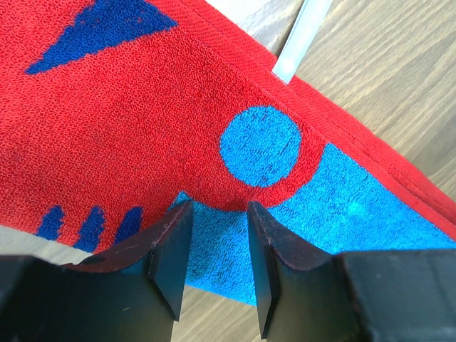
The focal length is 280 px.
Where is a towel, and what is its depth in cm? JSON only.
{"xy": [143, 106], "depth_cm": 12.9}
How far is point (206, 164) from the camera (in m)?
0.14
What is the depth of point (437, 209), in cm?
20.6
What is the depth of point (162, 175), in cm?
14.0
